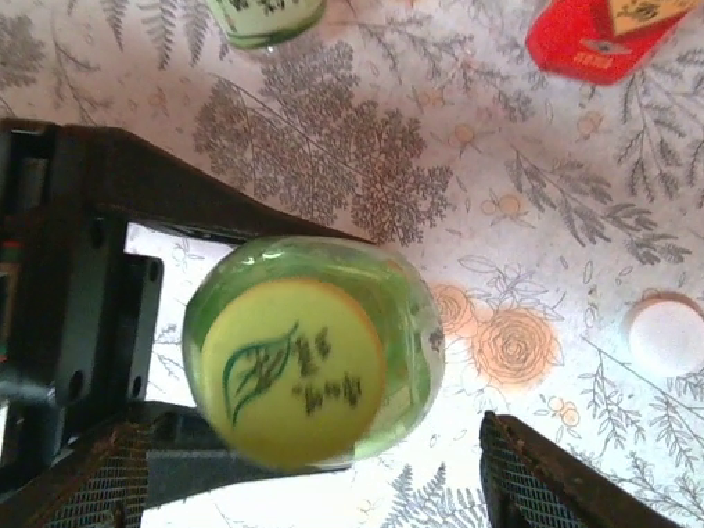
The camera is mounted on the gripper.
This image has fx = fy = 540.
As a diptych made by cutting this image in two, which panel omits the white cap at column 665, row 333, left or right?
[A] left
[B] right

[A]

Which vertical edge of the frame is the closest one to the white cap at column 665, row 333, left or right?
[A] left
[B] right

[B]

